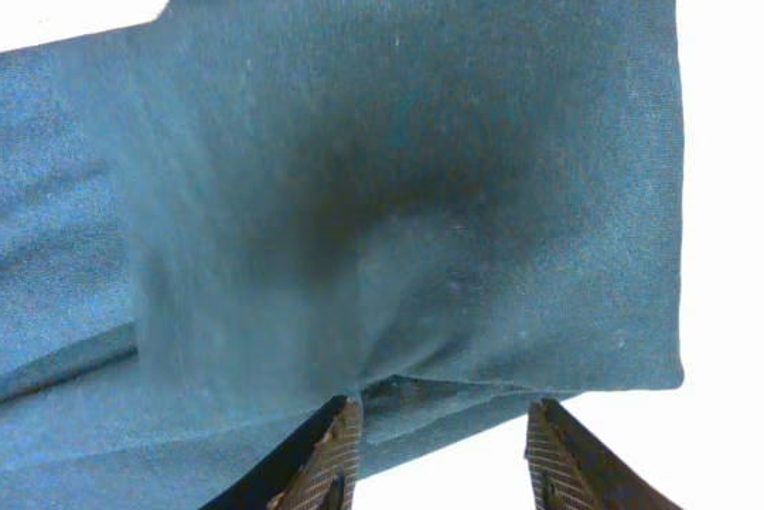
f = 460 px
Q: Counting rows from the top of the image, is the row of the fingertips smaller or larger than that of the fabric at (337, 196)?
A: The row number is larger for the fingertips.
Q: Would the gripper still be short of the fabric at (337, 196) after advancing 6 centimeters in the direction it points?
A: yes
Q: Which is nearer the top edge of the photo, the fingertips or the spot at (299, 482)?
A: The fingertips are closer to the top edge than the spot at (299, 482).
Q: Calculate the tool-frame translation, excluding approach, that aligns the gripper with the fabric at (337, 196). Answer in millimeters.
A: You'd move 35 millimeters to the left and 25 millimeters up.
